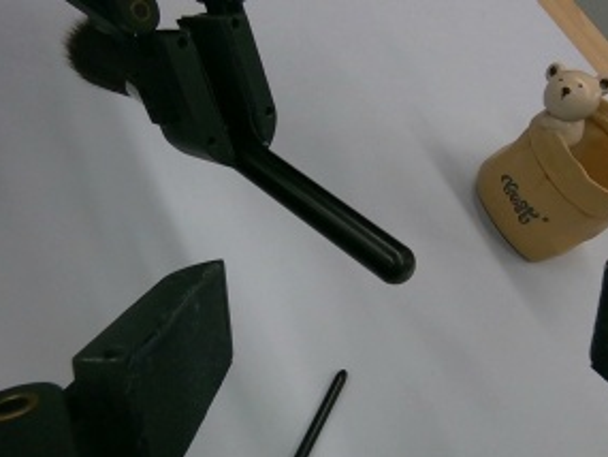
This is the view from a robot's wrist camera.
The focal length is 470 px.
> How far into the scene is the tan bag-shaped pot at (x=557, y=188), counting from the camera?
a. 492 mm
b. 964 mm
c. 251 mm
c
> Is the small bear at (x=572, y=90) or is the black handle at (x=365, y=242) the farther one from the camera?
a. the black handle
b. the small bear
b
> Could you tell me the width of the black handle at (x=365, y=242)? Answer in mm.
10 mm.
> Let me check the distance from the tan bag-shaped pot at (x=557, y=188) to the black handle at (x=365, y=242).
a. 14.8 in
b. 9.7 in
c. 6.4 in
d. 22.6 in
c
